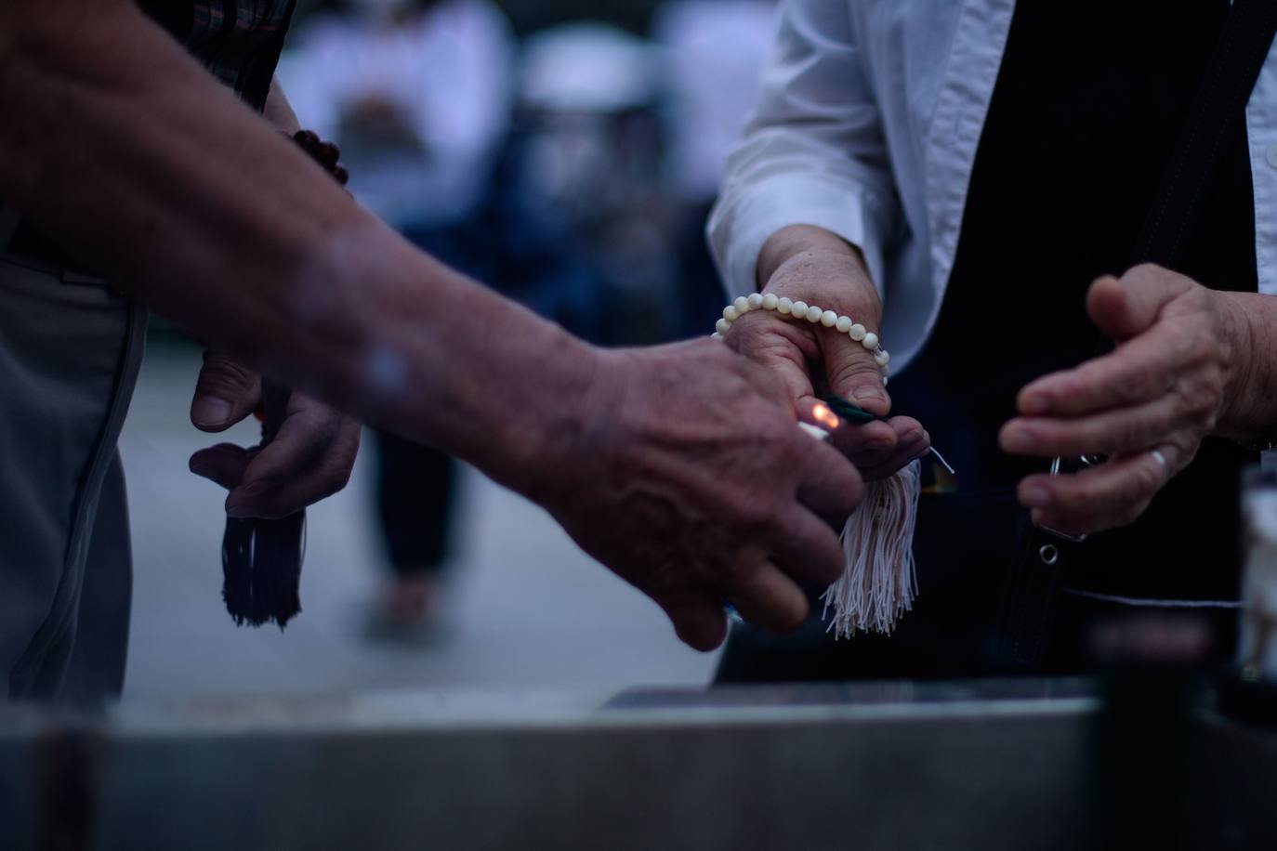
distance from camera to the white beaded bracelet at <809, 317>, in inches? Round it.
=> ~34 inches
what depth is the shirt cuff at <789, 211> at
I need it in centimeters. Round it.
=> ~97 centimeters
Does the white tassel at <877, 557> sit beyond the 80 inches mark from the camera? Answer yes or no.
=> no
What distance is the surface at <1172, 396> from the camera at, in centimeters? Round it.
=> ~75 centimeters
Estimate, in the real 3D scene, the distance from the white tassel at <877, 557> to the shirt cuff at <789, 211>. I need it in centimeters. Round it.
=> ~23 centimeters
